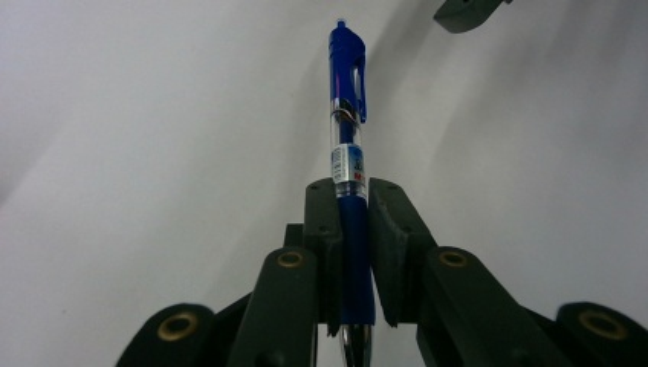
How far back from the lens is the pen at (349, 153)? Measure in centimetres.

9.9

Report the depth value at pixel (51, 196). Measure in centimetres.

18.6

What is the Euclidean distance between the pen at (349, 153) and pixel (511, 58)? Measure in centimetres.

13.6

